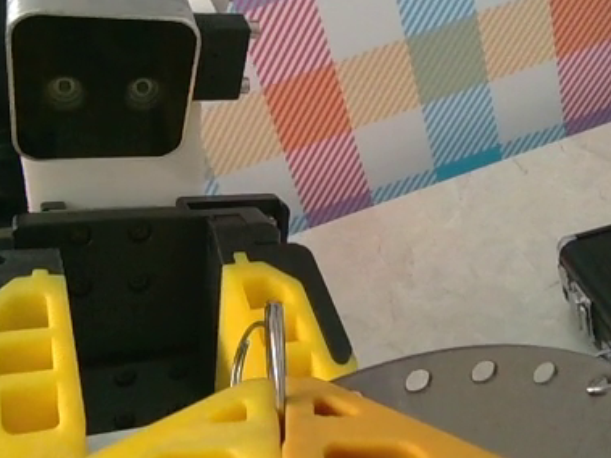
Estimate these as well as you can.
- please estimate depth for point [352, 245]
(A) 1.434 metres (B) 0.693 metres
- B
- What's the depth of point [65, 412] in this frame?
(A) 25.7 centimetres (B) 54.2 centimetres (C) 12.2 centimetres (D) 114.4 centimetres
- C
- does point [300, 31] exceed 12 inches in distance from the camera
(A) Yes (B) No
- A
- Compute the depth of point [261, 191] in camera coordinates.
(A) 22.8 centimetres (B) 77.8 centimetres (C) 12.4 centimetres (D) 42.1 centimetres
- B
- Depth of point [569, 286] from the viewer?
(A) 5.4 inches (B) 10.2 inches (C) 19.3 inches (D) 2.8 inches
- C
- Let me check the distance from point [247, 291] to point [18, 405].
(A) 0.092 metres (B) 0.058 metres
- B
